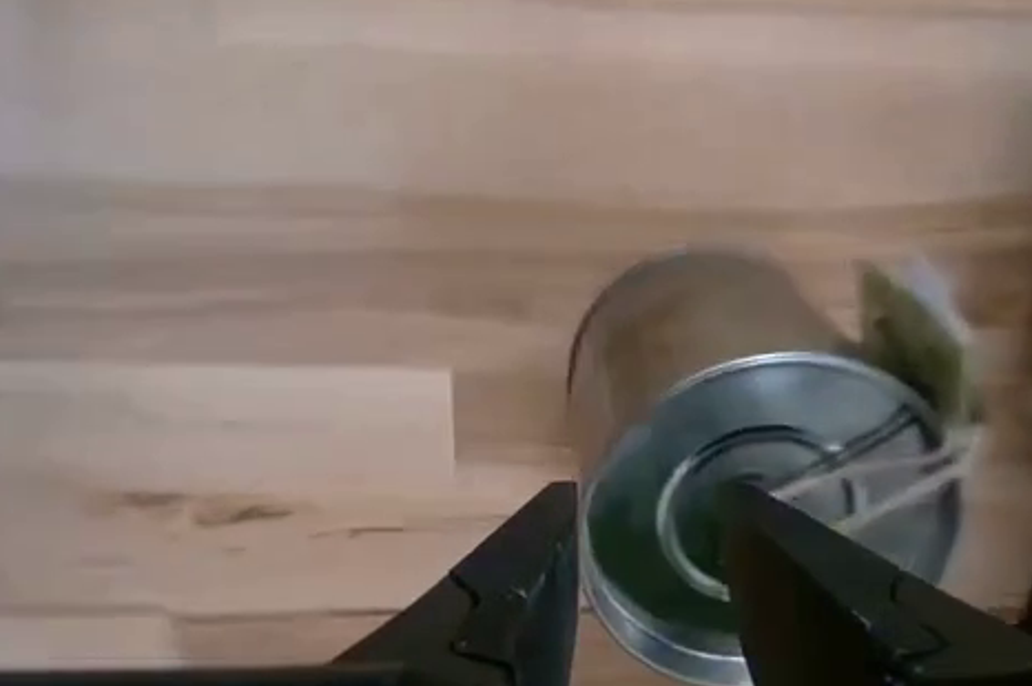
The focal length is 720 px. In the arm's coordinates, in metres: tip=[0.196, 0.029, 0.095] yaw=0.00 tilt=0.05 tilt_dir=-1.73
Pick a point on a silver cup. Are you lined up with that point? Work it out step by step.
Silver cup: at (758, 403)
Spot straight below the gripper: (653, 441)
Offset right in the image ≈ 0.019 m
Offset up in the image ≈ 0.007 m
Image right, in the arm's axes = (cos(yaw), sin(yaw)) = (cos(0.00), sin(0.00)) = (1.000, 0.000)
Image up, in the arm's axes = (-sin(yaw), cos(yaw)) = (0.000, 1.000)
Move = offset right × image right + offset up × image up = 0.019 × (1.000, 0.000) + 0.007 × (0.000, 1.000) = (0.019, 0.007) m
Target = tip + move = (0.196, 0.029) + (0.019, 0.007) = (0.215, 0.036) m
Length of the move = √(0.019² + 0.007²) = 0.02025 m
Lined up (within 0.02 m)? 0.02025 ≥ 0.02, so no
